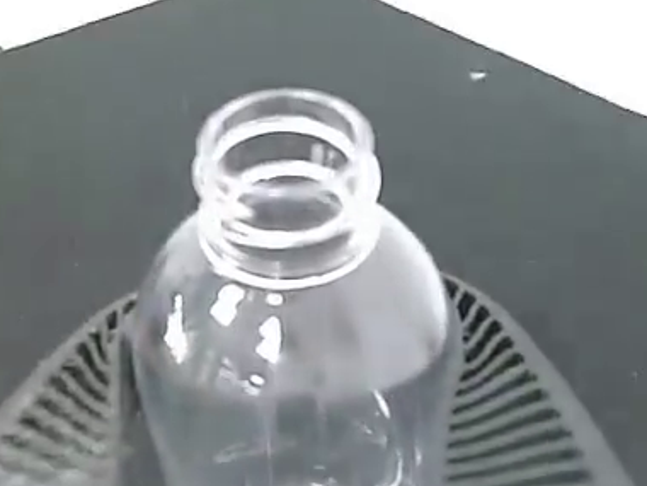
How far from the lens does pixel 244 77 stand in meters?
0.357

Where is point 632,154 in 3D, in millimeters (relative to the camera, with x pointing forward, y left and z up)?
(323, -127, 37)

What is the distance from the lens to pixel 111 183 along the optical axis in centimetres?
30.2

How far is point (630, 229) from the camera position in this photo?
0.291 meters

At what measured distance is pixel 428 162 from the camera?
31.6cm

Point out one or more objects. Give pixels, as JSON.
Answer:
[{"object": "bottle", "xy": [283, 393]}]

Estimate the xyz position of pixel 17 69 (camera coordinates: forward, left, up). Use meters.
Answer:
(0.359, 0.145, 0.082)

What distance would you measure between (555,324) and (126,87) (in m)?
0.213

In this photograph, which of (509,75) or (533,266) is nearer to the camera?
(533,266)

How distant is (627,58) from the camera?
1.082ft

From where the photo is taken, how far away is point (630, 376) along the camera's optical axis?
245 millimetres

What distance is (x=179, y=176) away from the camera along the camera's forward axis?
0.306m

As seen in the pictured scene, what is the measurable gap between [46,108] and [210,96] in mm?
73

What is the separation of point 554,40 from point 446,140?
0.074 metres

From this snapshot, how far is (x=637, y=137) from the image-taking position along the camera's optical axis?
330 mm

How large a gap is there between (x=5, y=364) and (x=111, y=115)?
0.134 metres

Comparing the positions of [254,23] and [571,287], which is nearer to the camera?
[571,287]

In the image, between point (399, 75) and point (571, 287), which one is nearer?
point (571, 287)
